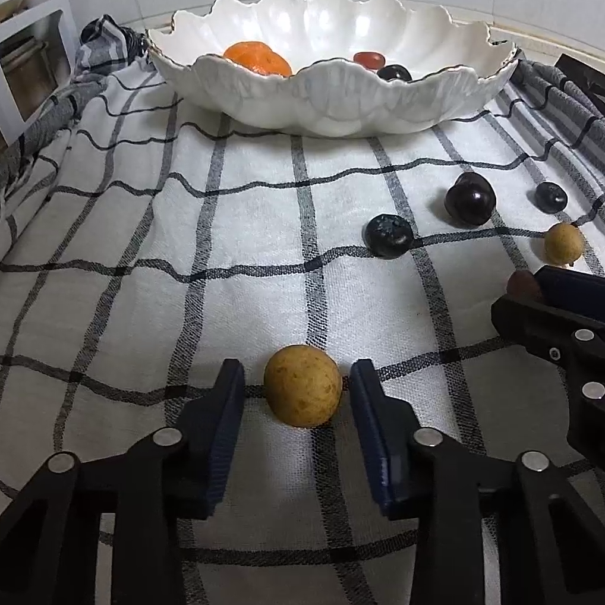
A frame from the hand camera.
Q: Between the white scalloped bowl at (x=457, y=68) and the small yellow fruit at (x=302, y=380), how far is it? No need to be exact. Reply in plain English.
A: Straight-line distance, the small yellow fruit at (x=302, y=380) to the white scalloped bowl at (x=457, y=68): 16cm.
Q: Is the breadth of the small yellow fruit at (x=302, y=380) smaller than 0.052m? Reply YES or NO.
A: YES
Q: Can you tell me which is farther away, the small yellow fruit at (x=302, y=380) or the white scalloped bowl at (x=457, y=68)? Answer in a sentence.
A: In this photo, of the small yellow fruit at (x=302, y=380) and the white scalloped bowl at (x=457, y=68), the more distant one is the white scalloped bowl.
